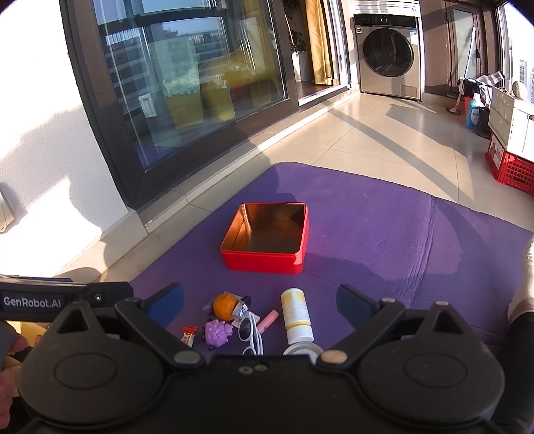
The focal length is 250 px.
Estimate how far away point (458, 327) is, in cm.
6.1
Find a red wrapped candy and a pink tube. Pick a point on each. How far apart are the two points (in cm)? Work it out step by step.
Red wrapped candy: at (189, 334), depth ≈ 43.7 cm
Pink tube: at (268, 319), depth ≈ 45.0 cm
Difference across the image ≈ 15.7 cm
Depth difference = 45.0 - 43.7 = 1.3 cm
Straight-line distance = √(difference across the image² + depth difference²) = √(15.7² + 1.3²) = 15.8 cm
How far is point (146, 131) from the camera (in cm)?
80.2
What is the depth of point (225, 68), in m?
1.025
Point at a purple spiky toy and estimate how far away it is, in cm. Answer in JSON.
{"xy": [218, 331], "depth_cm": 41.7}
